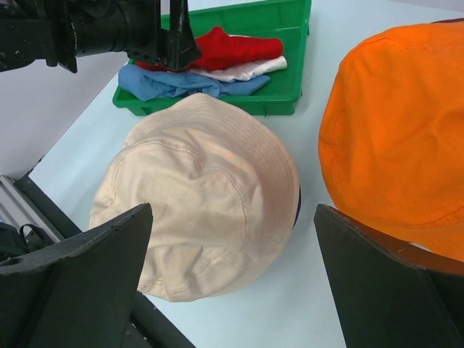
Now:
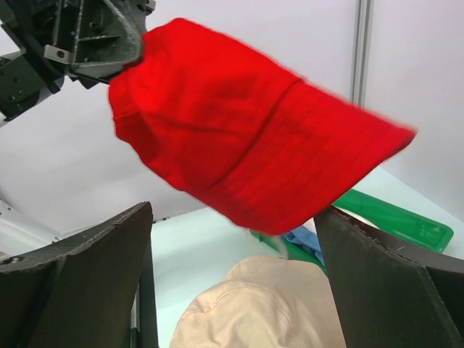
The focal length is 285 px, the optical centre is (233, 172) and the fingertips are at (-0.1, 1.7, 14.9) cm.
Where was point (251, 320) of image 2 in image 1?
[152, 178]
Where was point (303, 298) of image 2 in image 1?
[196, 126]
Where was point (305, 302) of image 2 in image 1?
[201, 129]
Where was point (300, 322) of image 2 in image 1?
[204, 148]
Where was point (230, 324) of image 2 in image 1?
[135, 195]
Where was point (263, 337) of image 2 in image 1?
[174, 185]
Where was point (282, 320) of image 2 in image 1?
[183, 157]
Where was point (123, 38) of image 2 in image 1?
out of view
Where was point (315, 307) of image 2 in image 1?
[214, 128]
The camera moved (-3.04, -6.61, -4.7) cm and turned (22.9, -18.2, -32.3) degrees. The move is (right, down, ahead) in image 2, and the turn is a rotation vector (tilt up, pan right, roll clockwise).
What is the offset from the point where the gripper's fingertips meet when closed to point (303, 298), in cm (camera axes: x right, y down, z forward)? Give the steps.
Same point in image 1: (196, 126)
Lens distortion: small
Without the rotation = (196, 126) rotated by (-22.9, 18.2, 32.3) degrees = (283, 250)
Shift in y = 250 - 298 = -48 px
Pixels from centre = 250 - 172 = 78 px
Depth = (focal length * move down - pixels from centre * move ahead) / shift = (285 * (-6.61) - 78 * (-4.7)) / (-48) = (-1883.85 - (-366.6)) / (-48) = -1517.25 / (-48) = 31.6 cm
Right of the camera ≈ 7.8 cm
Down from the camera ≈ 14.2 cm
Offset = (right, down, depth) - fingertips = (7.8, 14.2, 31.6) - (-0.1, 1.7, 14.9) = (7.9, 12.5, 16.7) cm
If I closed now, would that point be between the fingertips? no
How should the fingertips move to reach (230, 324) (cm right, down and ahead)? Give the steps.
Same point in image 1: (135, 195)
Lens distortion: small
Without the rotation = (135, 195) rotated by (-22.9, 18.2, 32.3) degrees = (192, 274)
Shift in y = 274 - 324 = -50 px
Pixels from centre = 274 - 172 = 102 px
Depth = (focal length * move down - pixels from centre * move ahead) / shift = (285 * (-6.61) - 102 * (-4.7)) / (-50) = (-1883.85 - (-479.4)) / (-50) = -1404.45 / (-50) = 28.1 cm
Right of the camera ≈ -0.3 cm
Down from the camera ≈ 15.3 cm
Offset = (right, down, depth) - fingertips = (-0.3, 15.3, 28.1) - (-0.1, 1.7, 14.9) = (-0.2, 13.6, 13.2) cm
If I closed now, would that point be between the fingertips? no
